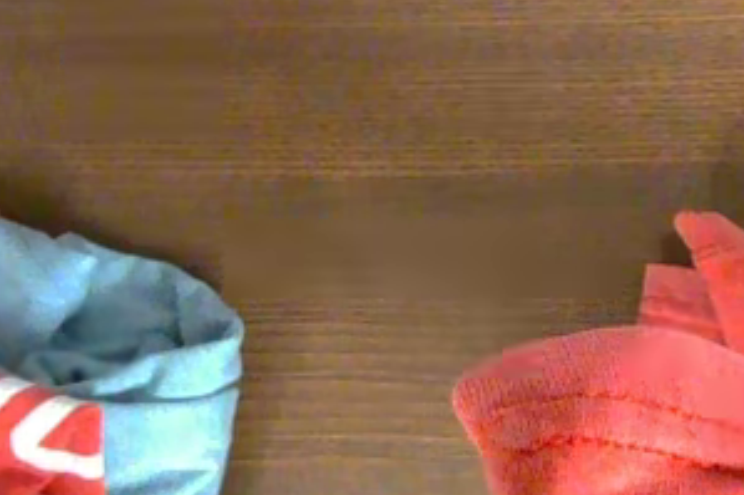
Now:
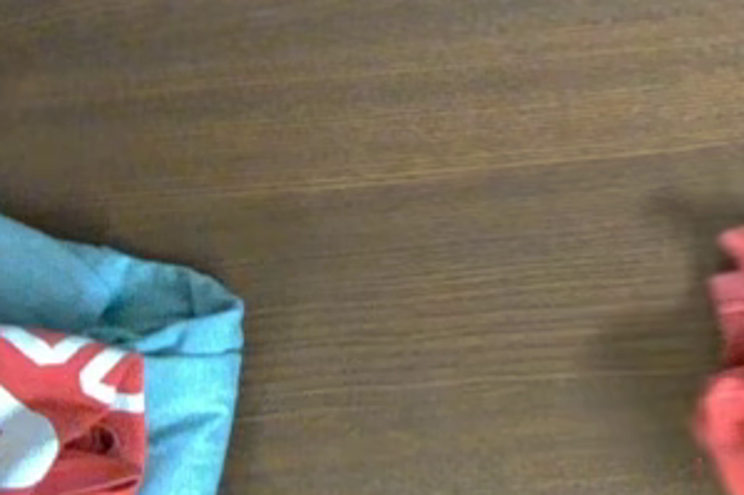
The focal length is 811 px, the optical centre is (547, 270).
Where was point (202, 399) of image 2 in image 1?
[183, 454]
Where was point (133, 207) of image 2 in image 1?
[110, 179]
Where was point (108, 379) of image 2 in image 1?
[51, 439]
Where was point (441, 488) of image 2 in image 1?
out of view
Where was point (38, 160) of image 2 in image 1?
out of view
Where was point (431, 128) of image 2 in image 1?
[500, 103]
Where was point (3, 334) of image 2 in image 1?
out of view
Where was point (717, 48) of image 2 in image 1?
out of view
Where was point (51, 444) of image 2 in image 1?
out of view
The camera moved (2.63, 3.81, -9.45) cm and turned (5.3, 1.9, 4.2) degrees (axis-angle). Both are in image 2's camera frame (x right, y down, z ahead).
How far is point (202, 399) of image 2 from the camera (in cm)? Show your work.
Same point in image 1: (183, 454)
Lens distortion: small
Without the rotation = (183, 454) rotated by (-5.3, -1.9, -4.2) degrees = (158, 567)
Parallax in y = 567 − 399 = 168 px
Pixels from centre = 567 − 270 = 297 px
Depth = (focal length × move down − pixels from centre × move ahead) / parallax = (811 × 3.81 − 297 × (-9.45)) / 168 = (3089.91 − (-2806.65)) / 168 = 5896.56 / 168 = 35.1 cm
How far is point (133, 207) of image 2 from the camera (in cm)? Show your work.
Same point in image 1: (110, 179)
Lens distortion: small
Without the rotation = (110, 179) rotated by (-5.3, -1.9, -4.2) degrees = (74, 287)
Parallax in y = 287 − 207 = 80 px
Pixels from centre = 287 − 270 = 17 px
Depth = (focal length × move down − pixels from centre × move ahead) / parallax = (811 × 3.81 − 17 × (-9.45)) / 80 = (3089.91 − (-160.65)) / 80 = 3250.56 / 80 = 40.6 cm
